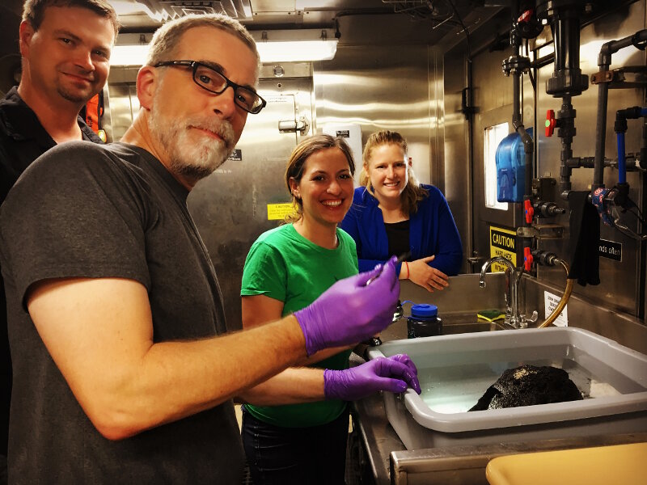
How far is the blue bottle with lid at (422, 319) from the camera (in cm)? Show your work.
Opposite edges: (406, 322), (442, 322)
Actual size ≈ 13.4 cm
Apparent size = 442 − 406 = 36 px
Focal length ≈ 460 px
Distance = focal length × actual size / apparent size = 460 × 13.4 / 36 = 171.2 cm
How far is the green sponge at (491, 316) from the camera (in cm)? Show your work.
Opposite edges: (476, 315), (505, 315)
Actual size ≈ 13.8 cm
Apparent size = 505 − 476 = 29 px
Distance = focal length × actual size / apparent size = 460 × 13.8 / 29 = 218.9 cm
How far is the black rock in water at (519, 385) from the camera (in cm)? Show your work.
Opposite edges: (469, 409), (583, 397)
Actual size ≈ 29.8 cm
Apparent size = √((583 − 469)² + (409 − 397)²) = 115 px
Distance = focal length × actual size / apparent size = 460 × 29.8 / 115 = 119.2 cm
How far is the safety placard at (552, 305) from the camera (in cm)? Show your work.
Opposite edges: (554, 294), (556, 326)
Actual size ≈ 14.4 cm
Apparent size = √((556 − 554)² + (326 − 294)²) = 32 px
Distance = focal length × actual size / apparent size = 460 × 14.4 / 32 = 207.0 cm
